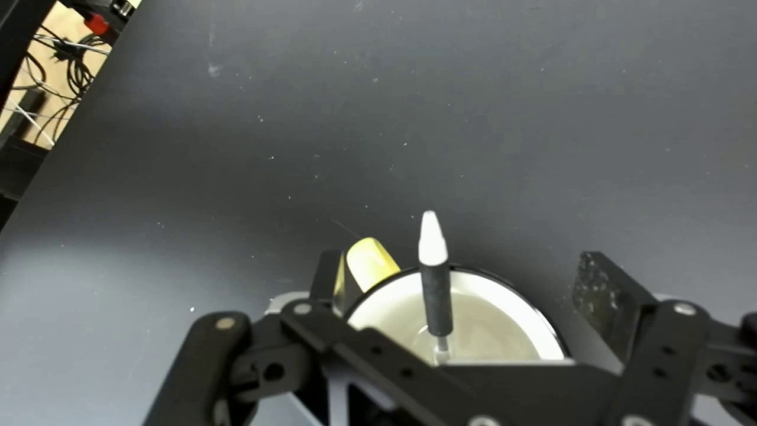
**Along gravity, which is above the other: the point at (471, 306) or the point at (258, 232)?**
The point at (471, 306).

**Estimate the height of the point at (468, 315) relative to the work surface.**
Approximately 0.081 metres.

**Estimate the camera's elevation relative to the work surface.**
Approximately 0.254 metres.

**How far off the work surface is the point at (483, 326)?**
Approximately 0.082 metres.

